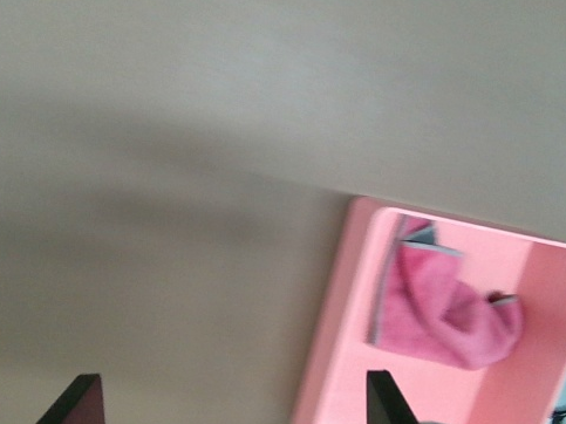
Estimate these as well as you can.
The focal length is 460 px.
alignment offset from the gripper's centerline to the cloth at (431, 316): 20.4 centimeters to the right, then 9.9 centimeters down.
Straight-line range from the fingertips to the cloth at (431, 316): 41.2 centimeters.
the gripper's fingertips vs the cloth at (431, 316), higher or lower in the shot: Lower.
